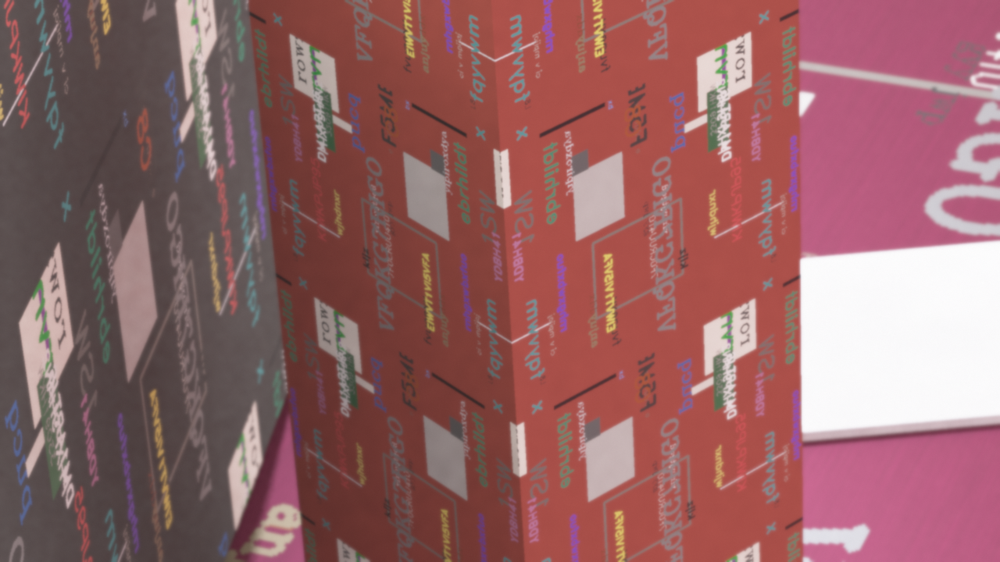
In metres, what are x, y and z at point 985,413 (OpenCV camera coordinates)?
(0.108, 0.029, 0.818)

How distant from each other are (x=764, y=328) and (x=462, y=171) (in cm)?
8.2

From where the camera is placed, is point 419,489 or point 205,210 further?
point 205,210

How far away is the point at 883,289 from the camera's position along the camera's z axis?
2.828 ft

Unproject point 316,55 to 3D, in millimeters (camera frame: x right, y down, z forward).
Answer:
(-32, -39, 643)

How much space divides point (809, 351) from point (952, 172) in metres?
0.090

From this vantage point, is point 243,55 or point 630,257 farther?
point 243,55

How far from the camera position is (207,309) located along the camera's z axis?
30.10 inches

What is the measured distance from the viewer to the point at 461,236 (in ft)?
2.063

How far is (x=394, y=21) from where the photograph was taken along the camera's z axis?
0.618 meters

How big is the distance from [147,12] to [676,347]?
12.7 centimetres

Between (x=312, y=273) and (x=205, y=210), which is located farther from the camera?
(x=205, y=210)

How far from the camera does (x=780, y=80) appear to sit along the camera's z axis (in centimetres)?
64.9

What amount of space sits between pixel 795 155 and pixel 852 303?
0.662 ft

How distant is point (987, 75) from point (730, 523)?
28.8 cm

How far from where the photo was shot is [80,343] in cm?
67.2

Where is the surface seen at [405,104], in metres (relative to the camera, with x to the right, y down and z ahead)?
(-0.016, -0.030, 0.626)

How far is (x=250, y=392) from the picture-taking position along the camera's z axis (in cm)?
80.6

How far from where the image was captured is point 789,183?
66.2 centimetres

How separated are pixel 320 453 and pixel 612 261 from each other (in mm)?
88

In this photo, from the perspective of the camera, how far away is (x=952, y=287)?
0.861m
